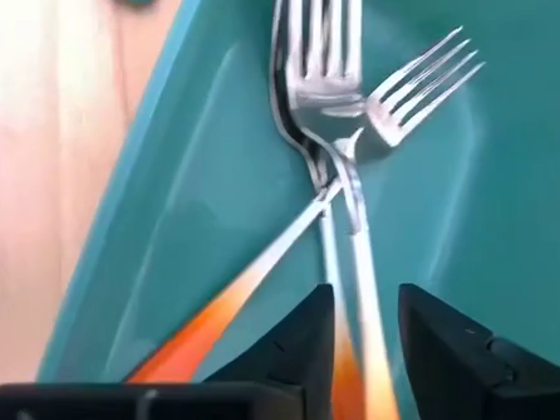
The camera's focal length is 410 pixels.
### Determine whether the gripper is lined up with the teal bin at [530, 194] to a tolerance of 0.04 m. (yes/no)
No

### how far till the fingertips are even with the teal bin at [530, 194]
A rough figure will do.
6 cm

